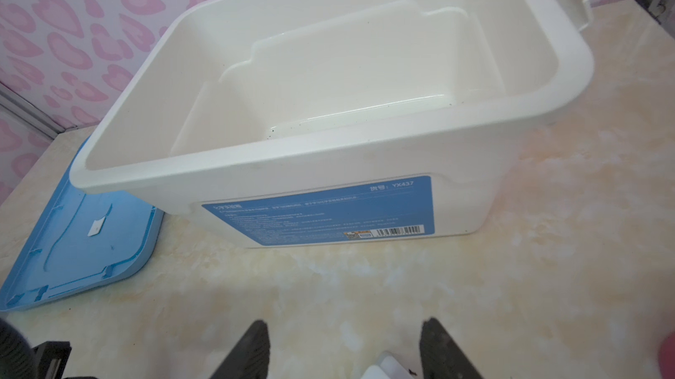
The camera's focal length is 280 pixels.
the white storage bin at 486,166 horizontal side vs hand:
right
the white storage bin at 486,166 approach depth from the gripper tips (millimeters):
88
